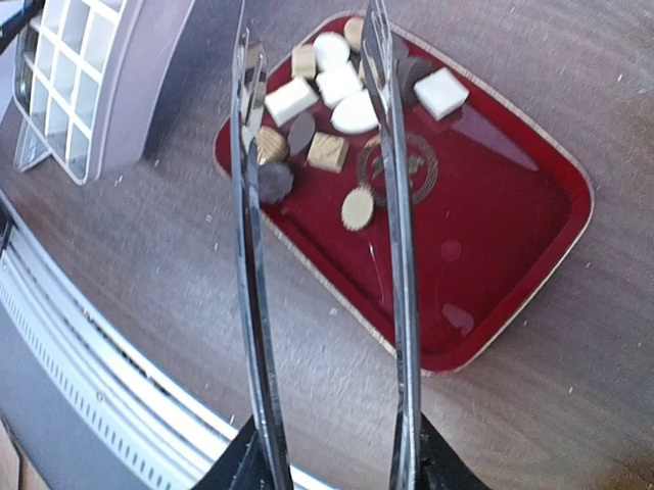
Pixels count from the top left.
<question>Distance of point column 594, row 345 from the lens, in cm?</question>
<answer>18.2 cm</answer>
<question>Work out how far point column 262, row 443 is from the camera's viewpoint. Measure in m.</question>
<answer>0.067 m</answer>
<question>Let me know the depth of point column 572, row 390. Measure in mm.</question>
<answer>181 mm</answer>
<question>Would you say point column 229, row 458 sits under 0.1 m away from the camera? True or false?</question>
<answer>True</answer>
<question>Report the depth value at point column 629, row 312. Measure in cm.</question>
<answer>17.7 cm</answer>
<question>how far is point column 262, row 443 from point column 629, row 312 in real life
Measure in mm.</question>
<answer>249 mm</answer>
